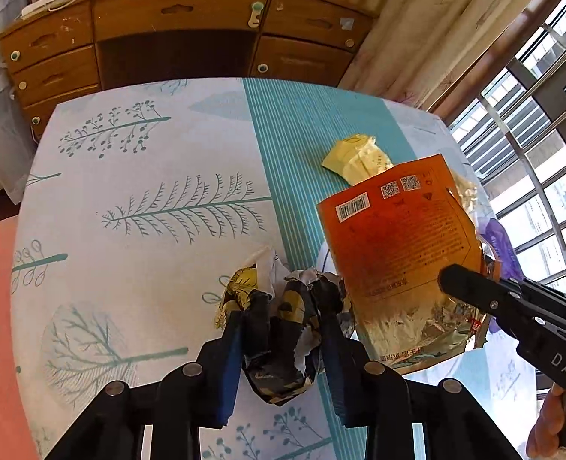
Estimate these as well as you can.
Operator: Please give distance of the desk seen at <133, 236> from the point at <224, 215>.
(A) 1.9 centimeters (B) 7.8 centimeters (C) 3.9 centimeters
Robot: B
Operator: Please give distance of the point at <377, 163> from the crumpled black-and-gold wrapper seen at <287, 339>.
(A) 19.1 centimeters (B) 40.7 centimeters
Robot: A
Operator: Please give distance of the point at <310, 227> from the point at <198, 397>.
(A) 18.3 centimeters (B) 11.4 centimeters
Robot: A
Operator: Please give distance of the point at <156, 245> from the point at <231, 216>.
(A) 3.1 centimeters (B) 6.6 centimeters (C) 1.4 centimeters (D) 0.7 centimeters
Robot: B
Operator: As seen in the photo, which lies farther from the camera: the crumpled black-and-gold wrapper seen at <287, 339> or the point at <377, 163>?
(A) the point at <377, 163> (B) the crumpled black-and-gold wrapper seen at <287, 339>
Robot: A
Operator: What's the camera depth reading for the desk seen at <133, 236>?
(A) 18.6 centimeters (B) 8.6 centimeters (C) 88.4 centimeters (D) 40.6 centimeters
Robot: A
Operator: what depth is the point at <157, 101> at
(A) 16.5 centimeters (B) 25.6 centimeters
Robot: B
